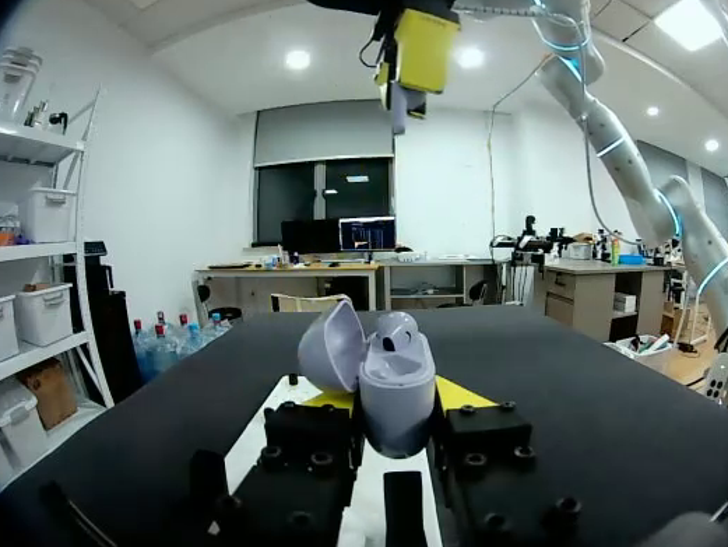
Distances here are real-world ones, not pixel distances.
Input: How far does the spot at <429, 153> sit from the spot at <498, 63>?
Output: about 1.17 metres
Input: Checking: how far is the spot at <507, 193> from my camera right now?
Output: about 2.70 metres
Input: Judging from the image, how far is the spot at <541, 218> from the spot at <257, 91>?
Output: about 3.11 metres
